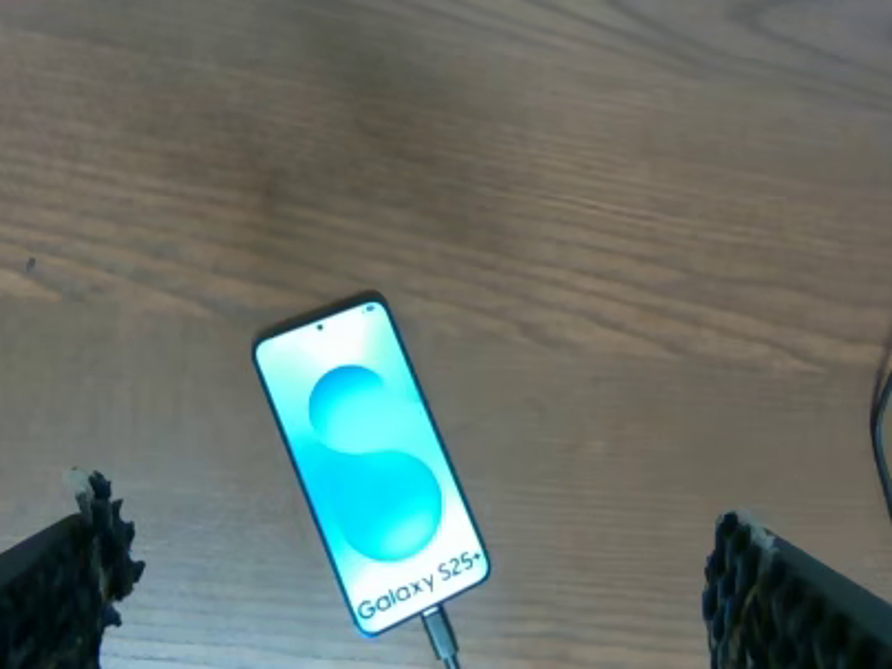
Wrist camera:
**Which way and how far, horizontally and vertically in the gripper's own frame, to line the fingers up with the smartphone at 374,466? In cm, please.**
Left: 2.3 cm / down: 16.0 cm.

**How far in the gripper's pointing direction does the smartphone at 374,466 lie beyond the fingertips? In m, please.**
Approx. 0.223 m.

